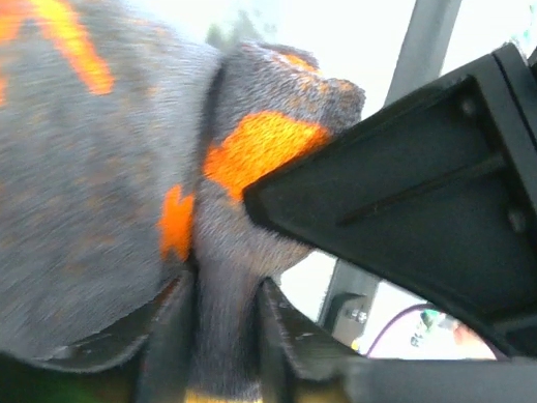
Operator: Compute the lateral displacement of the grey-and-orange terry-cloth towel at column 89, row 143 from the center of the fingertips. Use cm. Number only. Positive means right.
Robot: -3.5
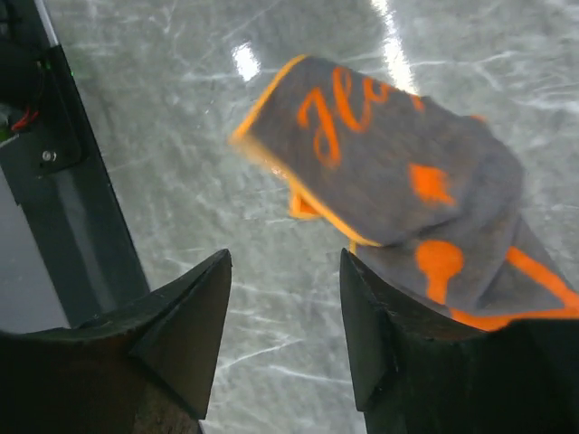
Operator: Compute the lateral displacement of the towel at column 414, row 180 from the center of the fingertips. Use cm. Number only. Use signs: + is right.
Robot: 9.7
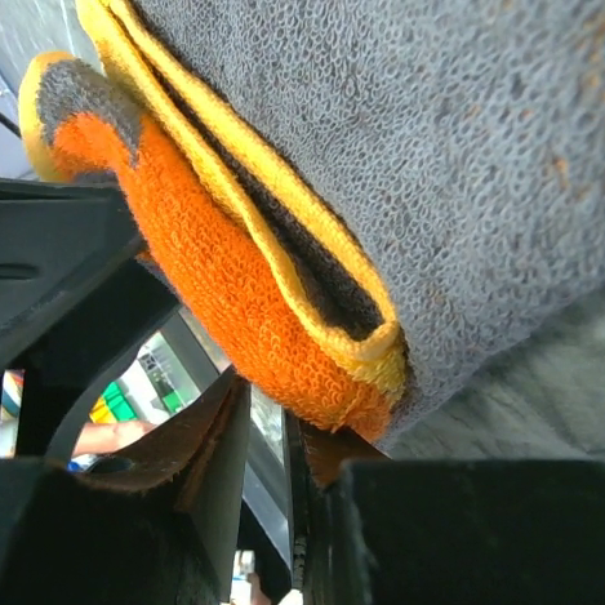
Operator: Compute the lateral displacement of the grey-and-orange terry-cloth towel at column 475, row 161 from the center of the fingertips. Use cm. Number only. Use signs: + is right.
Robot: 3.0
